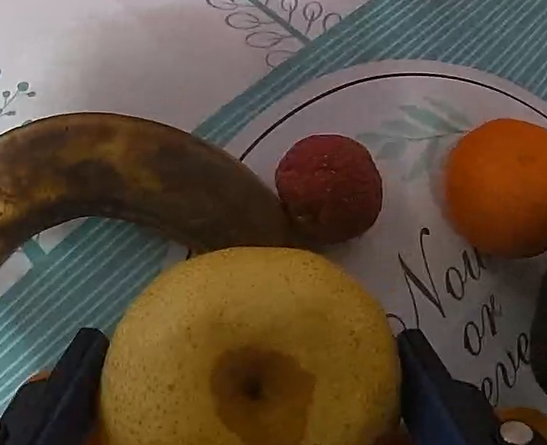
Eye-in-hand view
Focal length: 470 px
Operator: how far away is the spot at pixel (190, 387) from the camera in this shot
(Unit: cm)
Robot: 8.6 cm
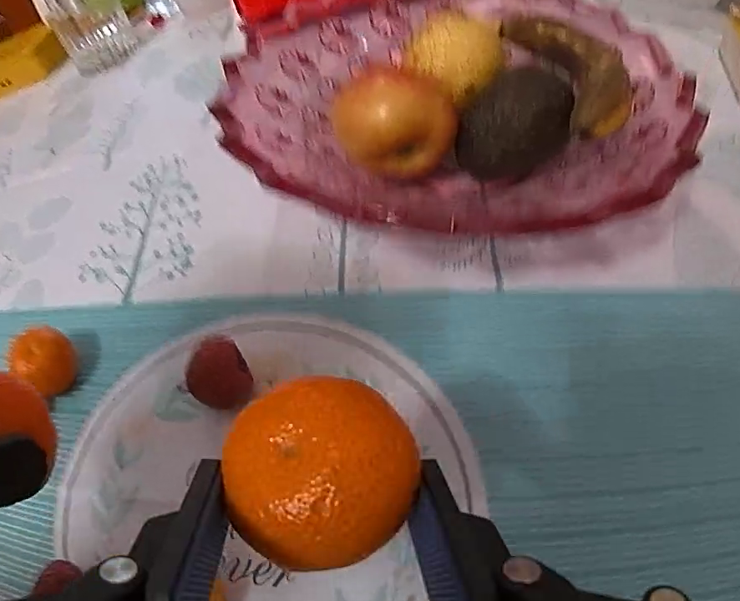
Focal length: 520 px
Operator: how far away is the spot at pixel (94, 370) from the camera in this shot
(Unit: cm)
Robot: 25.2 cm
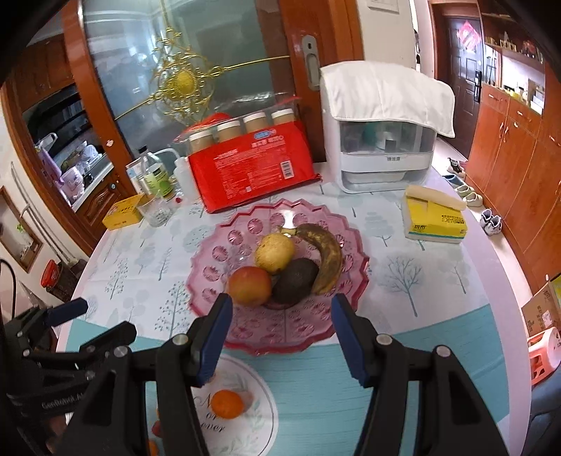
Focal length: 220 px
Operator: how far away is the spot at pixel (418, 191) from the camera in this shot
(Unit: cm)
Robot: 34.3 cm
